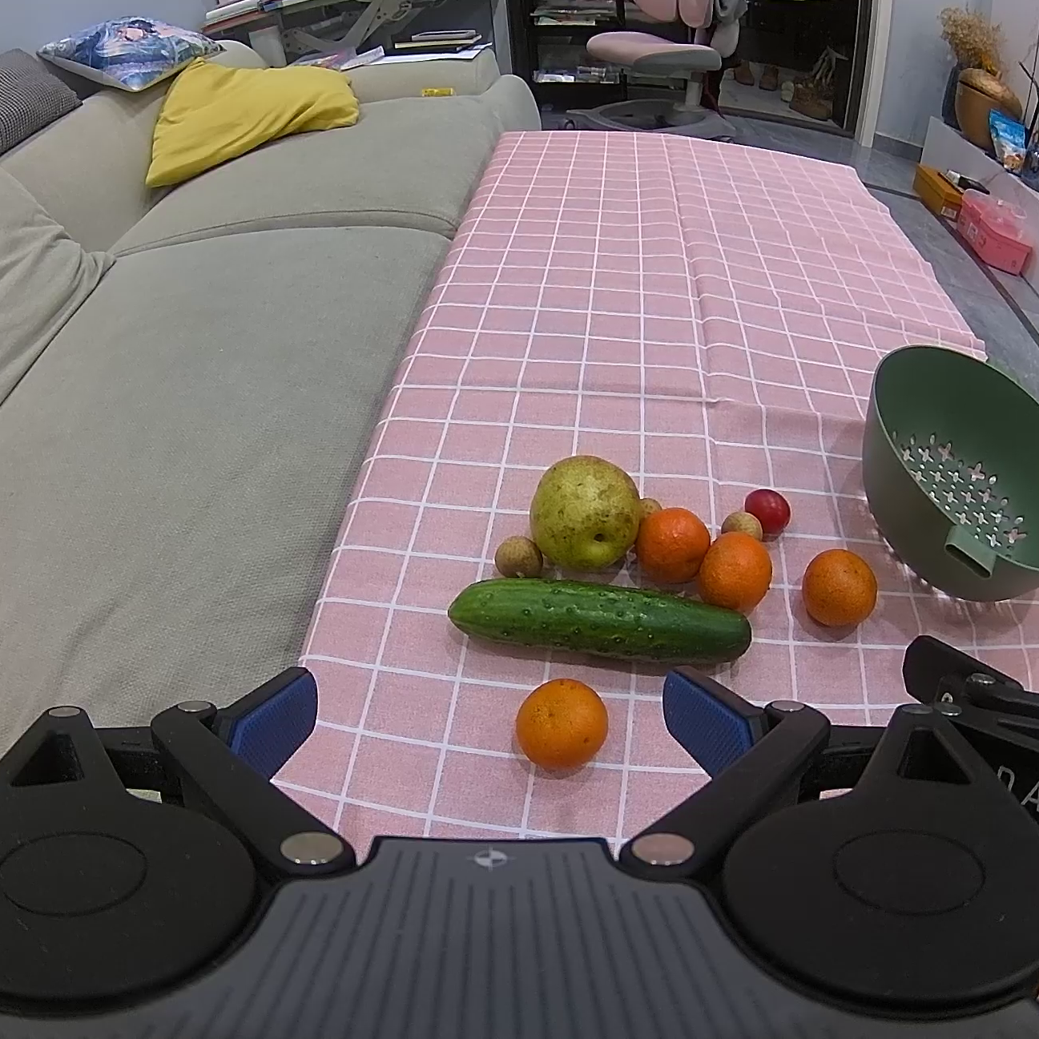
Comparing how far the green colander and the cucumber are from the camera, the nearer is the cucumber.
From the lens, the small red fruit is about 34.3 centimeters away.
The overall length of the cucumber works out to 15.8 centimeters.
